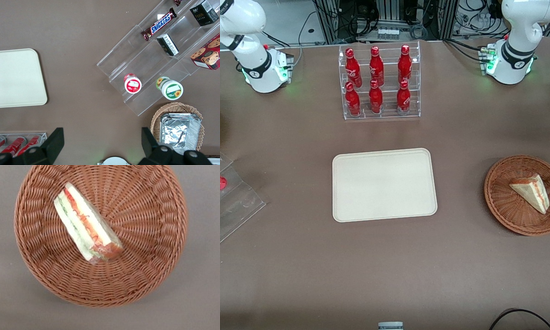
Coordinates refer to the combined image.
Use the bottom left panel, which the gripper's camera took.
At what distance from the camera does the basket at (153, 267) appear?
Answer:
approximately 533 mm
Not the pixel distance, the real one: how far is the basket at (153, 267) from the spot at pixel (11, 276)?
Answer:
approximately 280 mm
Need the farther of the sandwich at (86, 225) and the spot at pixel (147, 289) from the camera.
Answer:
the spot at pixel (147, 289)
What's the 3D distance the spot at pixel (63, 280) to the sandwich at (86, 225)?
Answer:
approximately 141 mm
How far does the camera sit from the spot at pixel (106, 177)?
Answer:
approximately 520 mm
